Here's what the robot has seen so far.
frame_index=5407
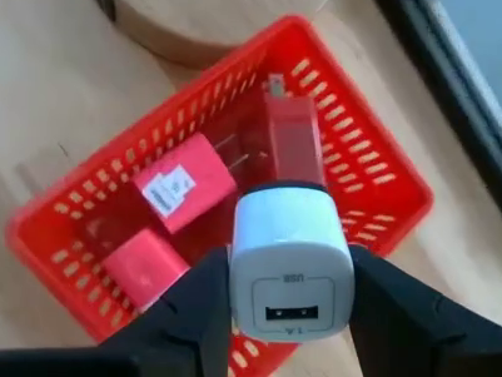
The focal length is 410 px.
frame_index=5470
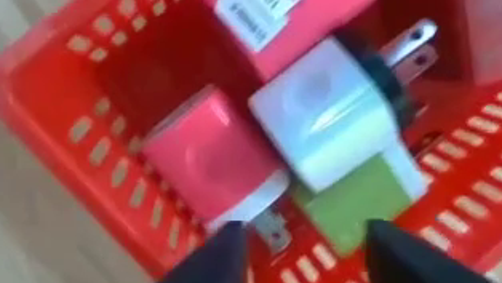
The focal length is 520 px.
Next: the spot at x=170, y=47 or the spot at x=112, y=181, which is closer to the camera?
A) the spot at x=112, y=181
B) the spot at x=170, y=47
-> A)
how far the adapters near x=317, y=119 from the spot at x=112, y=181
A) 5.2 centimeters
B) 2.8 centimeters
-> A)
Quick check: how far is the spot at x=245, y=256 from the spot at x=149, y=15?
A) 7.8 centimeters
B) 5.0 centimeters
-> A)
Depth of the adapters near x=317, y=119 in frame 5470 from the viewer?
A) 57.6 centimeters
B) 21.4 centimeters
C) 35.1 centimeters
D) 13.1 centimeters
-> D)
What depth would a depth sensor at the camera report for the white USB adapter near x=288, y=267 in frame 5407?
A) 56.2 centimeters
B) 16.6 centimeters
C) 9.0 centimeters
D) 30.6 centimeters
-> C)
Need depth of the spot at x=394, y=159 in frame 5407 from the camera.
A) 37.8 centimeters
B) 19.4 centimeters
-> B)
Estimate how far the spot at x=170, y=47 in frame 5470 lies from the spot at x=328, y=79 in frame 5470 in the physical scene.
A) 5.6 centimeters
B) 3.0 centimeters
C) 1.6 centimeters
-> A)
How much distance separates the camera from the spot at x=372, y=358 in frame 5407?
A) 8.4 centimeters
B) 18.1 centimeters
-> A)
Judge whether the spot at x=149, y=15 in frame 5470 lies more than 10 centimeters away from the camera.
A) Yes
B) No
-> A)
